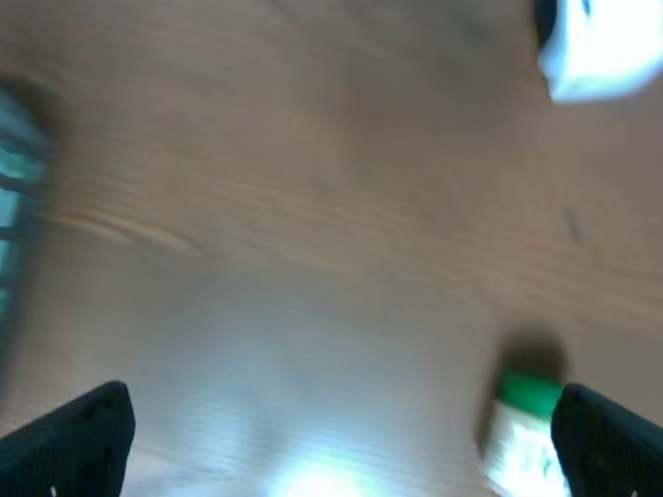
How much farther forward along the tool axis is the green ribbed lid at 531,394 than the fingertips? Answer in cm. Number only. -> 18.6
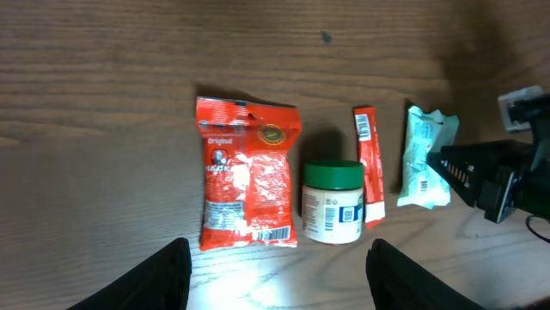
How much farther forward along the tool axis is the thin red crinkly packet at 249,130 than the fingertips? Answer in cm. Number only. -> 20.4
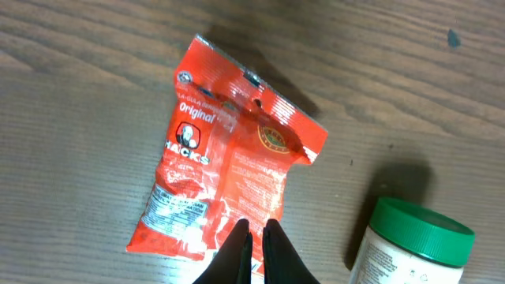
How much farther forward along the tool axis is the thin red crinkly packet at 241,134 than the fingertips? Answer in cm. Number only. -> 9.1
